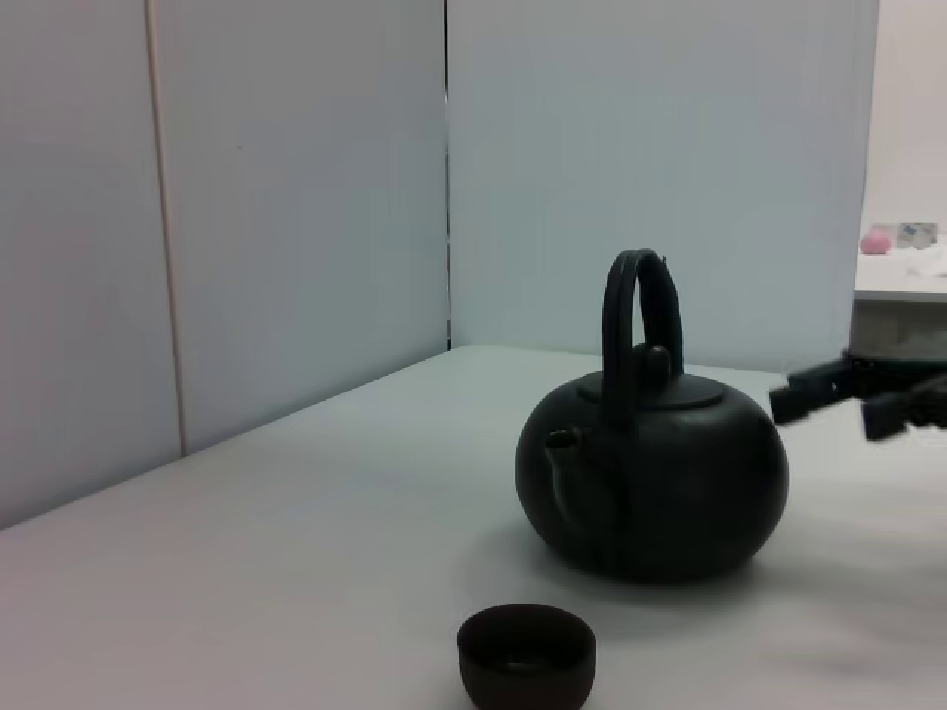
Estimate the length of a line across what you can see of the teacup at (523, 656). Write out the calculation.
Actual size ≈ 4.8 cm
Endpoints: (459, 656), (595, 656)
Apparent size = 595 - 459 = 136 px
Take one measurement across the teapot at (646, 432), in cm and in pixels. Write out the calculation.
Actual size ≈ 11.5 cm
Endpoints: (526, 513), (720, 383)
Apparent size = √((720 - 526)² + (513 - 383)²) = 234 px
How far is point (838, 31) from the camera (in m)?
0.775
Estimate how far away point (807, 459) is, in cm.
60.4
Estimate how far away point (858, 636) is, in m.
0.384
